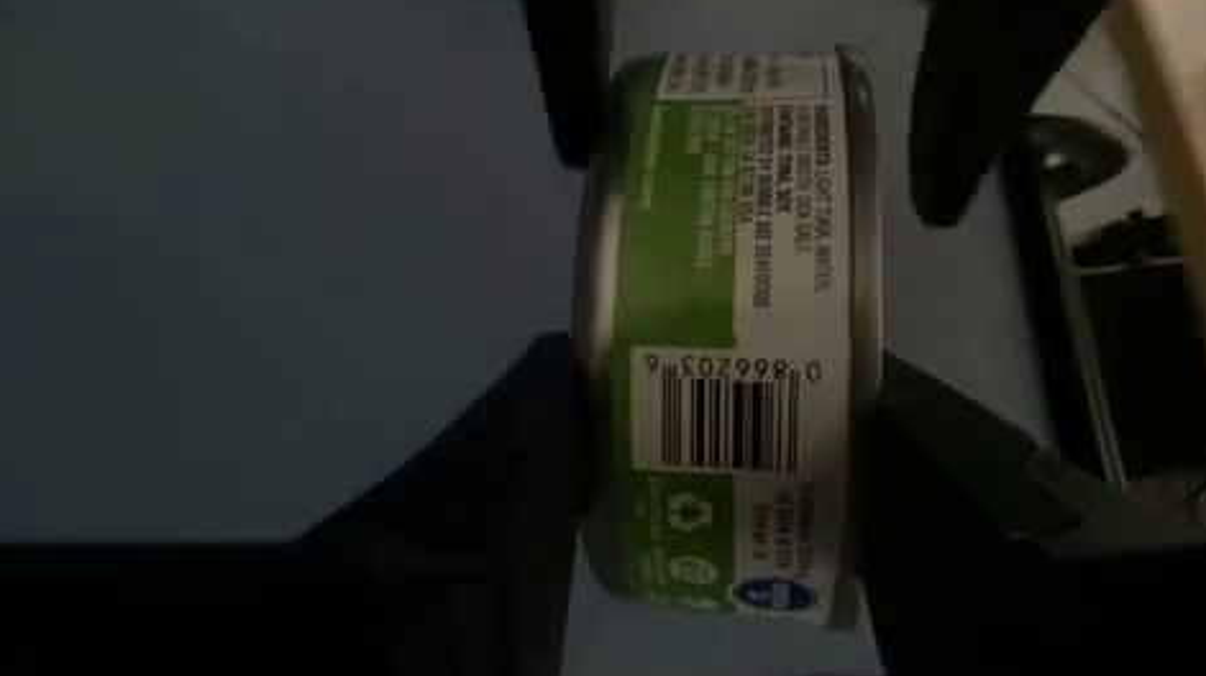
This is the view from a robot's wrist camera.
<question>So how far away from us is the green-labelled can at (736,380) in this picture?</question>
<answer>9.2 cm.</answer>
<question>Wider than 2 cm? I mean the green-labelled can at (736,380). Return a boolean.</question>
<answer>True</answer>
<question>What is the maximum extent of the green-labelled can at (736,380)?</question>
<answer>7.3 cm.</answer>
